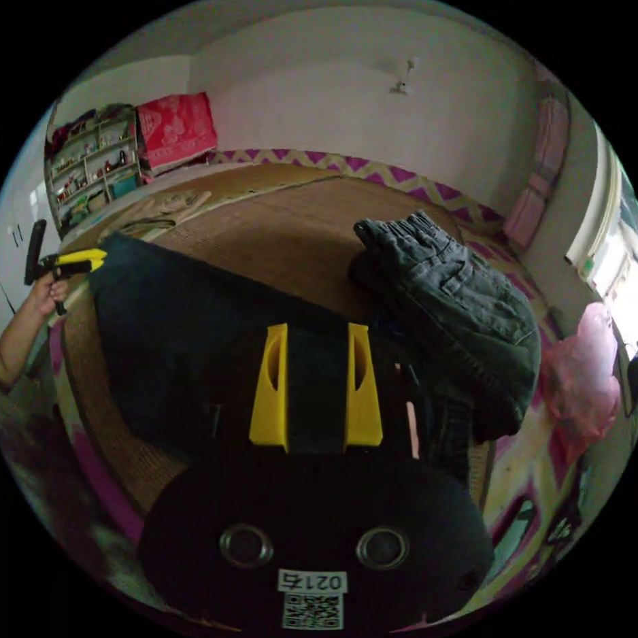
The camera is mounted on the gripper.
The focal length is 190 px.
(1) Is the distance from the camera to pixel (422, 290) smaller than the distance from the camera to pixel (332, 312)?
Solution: yes
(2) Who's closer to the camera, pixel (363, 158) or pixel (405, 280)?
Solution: pixel (405, 280)
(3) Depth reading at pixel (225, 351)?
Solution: about 24.4 cm
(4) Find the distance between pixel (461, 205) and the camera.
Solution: about 109.9 cm
